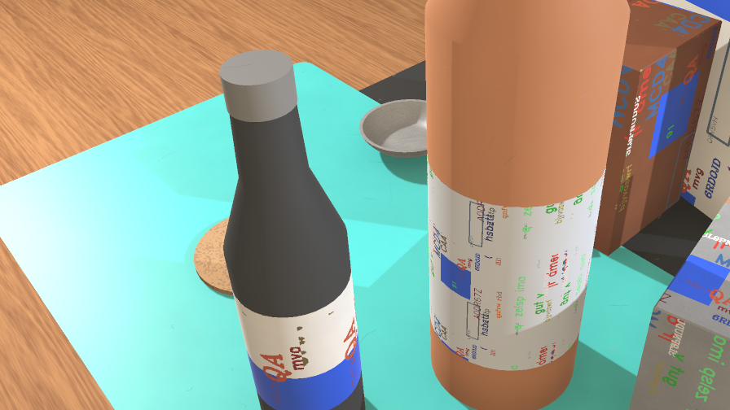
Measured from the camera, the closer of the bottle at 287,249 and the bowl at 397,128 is the bottle.
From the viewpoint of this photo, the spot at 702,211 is 22.7 in away.
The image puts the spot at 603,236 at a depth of 21.3 in.
